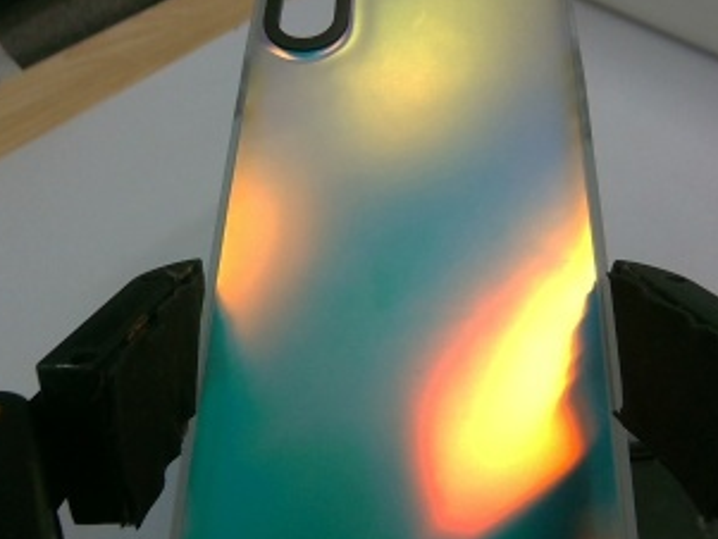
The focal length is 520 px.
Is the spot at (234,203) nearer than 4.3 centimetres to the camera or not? Nope
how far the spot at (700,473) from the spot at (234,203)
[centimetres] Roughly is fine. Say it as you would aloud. Eight centimetres
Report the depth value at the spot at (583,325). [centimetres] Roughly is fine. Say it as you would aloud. Eight centimetres
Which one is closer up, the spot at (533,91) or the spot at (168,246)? The spot at (533,91)
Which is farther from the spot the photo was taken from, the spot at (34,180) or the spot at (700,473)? The spot at (34,180)
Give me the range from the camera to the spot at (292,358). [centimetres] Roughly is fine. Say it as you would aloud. Eight centimetres
